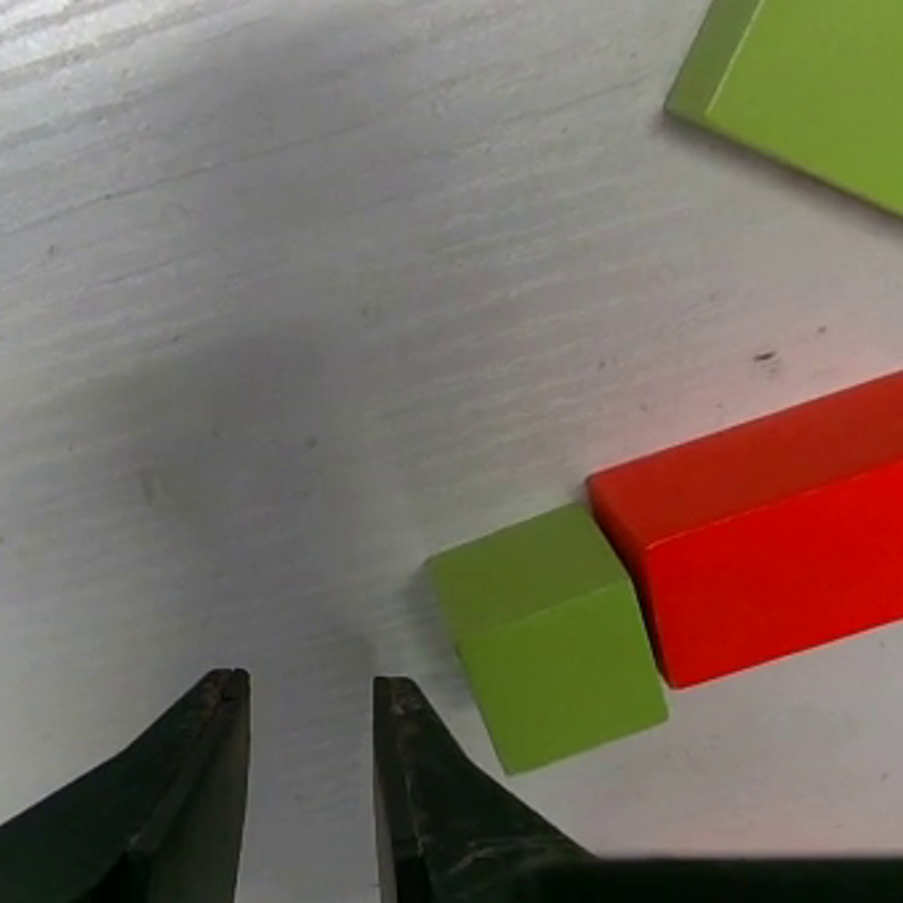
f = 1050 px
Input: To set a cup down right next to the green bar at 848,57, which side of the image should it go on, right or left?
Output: right
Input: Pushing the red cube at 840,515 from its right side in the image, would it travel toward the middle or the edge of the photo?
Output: the middle
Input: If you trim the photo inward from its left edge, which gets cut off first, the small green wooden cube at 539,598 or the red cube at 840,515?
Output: the small green wooden cube
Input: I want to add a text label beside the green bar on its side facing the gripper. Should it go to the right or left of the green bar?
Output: left
